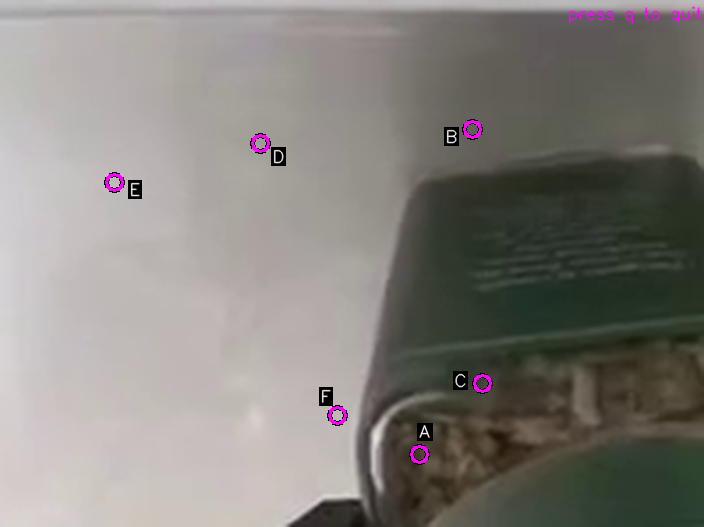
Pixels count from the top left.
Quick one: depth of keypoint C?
Judging by eye, keypoint C is 8.9 centimetres from the camera.
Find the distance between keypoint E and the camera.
From the lens, keypoint E is about 17.5 centimetres away.
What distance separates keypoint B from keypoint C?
distance from keypoint B to keypoint C is roughly 8.5 centimetres
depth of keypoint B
The z-distance from the camera to keypoint B is 16.8 centimetres.
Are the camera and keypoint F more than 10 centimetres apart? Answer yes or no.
yes
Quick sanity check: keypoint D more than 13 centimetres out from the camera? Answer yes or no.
yes
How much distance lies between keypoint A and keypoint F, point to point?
The distance of keypoint A from keypoint F is about 9.6 centimetres.
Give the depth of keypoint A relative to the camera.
Measured from the camera, keypoint A is 8.8 centimetres away.
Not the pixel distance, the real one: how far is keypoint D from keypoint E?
Going straight from keypoint D to keypoint E covers 2.2 centimetres.
